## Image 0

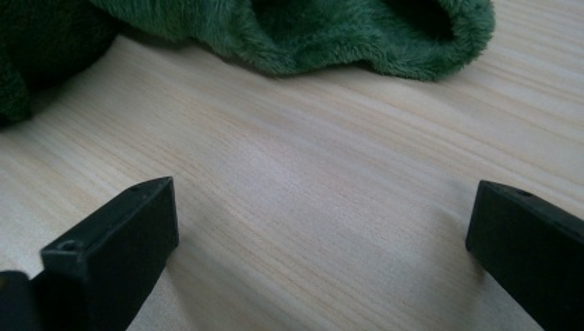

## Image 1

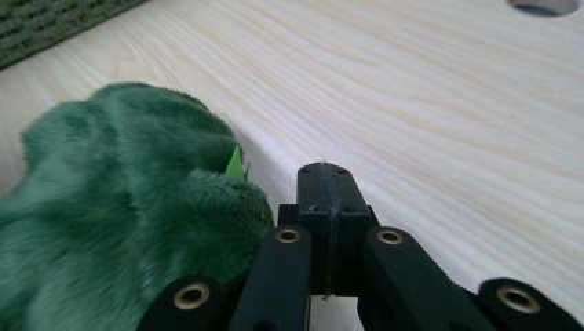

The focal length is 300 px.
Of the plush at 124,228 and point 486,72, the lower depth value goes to the plush at 124,228.
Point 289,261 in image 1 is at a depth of 0.061 m.
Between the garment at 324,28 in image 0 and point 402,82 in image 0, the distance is 0.041 m.
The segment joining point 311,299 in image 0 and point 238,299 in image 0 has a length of 0.022 m.
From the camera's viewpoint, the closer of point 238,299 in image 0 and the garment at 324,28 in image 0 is point 238,299 in image 0.
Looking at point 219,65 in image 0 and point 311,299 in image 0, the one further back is point 219,65 in image 0.
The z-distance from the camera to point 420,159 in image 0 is 0.112 m.
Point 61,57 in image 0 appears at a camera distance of 0.121 m.
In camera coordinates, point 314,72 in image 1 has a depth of 0.218 m.
